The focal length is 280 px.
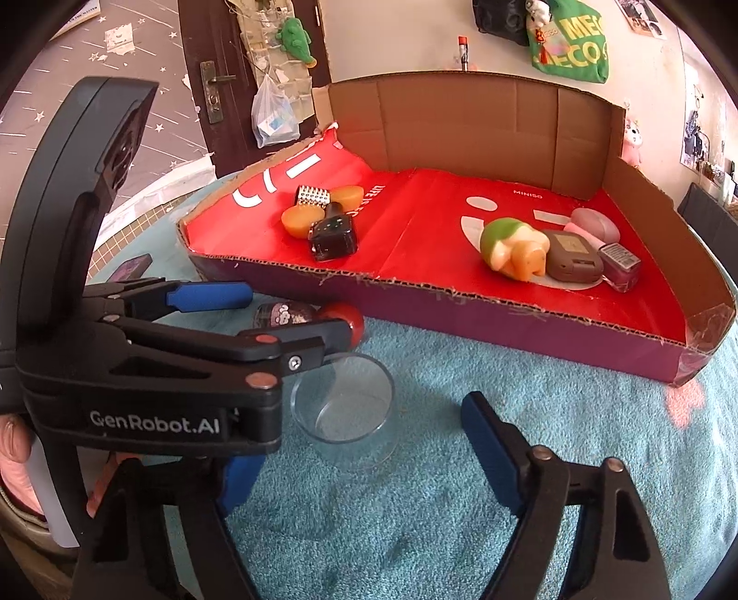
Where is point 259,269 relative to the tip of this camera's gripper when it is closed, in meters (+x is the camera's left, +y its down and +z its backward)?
(0.063, -0.065, -0.020)

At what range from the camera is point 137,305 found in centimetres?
10.5

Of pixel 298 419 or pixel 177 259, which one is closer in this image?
pixel 298 419

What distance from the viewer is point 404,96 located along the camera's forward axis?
25.3 cm

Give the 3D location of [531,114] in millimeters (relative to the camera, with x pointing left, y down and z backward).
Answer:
(-177, -226, -210)

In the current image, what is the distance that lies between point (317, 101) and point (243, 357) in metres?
0.343

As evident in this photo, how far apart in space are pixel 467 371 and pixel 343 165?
293 millimetres

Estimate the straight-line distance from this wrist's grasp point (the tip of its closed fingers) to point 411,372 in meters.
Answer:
0.023

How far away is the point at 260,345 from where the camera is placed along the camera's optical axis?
2.92 inches

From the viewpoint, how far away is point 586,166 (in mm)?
217

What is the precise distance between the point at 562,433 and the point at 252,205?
0.940ft

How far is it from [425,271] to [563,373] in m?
0.106

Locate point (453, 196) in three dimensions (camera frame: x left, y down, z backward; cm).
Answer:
(-8.5, -12.5, -25.9)

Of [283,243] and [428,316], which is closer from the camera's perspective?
[428,316]

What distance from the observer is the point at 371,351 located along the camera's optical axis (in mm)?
146

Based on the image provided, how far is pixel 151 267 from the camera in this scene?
0.267 meters

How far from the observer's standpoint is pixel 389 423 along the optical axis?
0.289 feet

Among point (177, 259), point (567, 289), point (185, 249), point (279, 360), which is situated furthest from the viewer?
point (177, 259)

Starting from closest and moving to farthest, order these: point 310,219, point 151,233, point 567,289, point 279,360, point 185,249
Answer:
1. point 279,360
2. point 567,289
3. point 185,249
4. point 310,219
5. point 151,233

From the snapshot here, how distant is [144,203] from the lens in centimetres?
55.9

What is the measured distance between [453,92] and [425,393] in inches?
12.37

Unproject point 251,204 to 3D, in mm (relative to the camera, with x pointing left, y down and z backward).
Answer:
(111, -109, -233)

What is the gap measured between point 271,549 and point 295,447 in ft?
0.160

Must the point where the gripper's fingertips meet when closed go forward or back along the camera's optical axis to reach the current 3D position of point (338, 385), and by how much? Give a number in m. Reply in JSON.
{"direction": "back", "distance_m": 0.030}

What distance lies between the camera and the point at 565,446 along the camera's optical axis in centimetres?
9.5

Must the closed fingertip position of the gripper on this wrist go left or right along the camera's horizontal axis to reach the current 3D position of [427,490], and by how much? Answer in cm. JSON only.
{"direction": "right", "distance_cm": 2.1}

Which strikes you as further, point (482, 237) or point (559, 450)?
point (482, 237)
